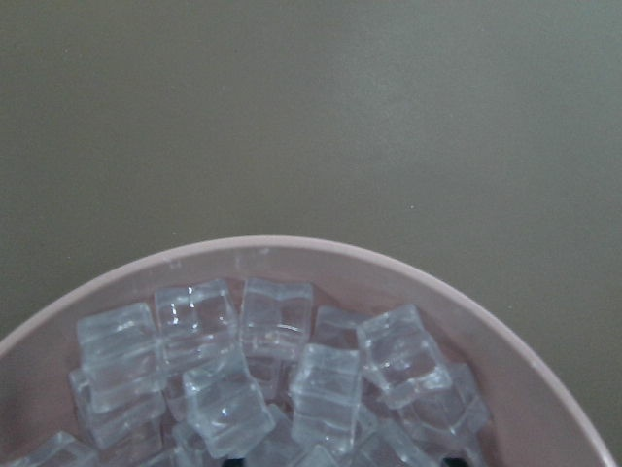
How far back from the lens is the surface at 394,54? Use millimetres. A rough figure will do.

About 284 mm

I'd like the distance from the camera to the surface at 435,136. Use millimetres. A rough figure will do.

About 265 mm

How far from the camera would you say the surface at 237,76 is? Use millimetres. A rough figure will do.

About 275 mm

